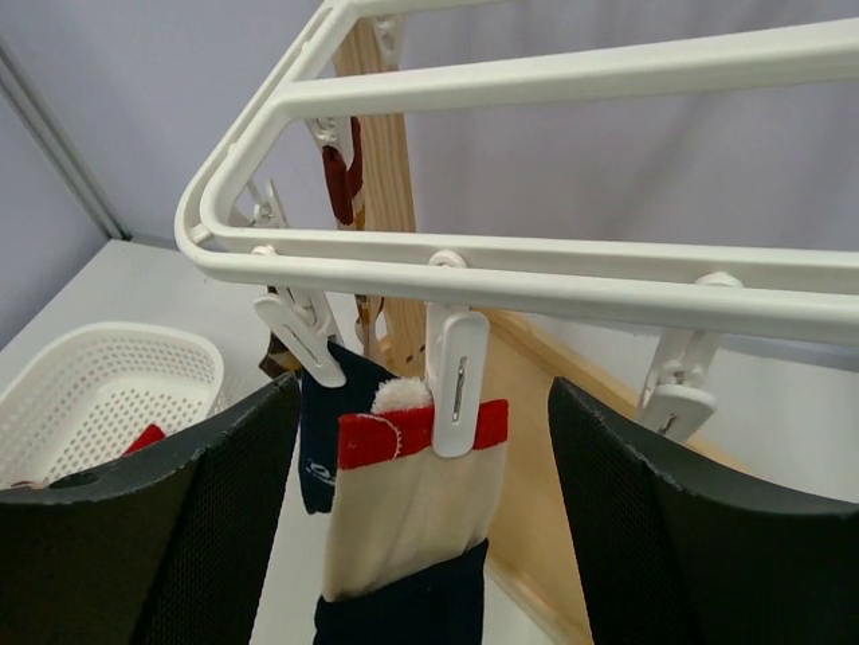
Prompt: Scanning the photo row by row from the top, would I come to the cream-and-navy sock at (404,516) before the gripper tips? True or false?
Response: false

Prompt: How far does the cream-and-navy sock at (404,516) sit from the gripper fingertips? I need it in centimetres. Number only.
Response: 4.3

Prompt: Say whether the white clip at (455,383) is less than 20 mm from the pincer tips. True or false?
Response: true

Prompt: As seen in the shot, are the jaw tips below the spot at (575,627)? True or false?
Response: false

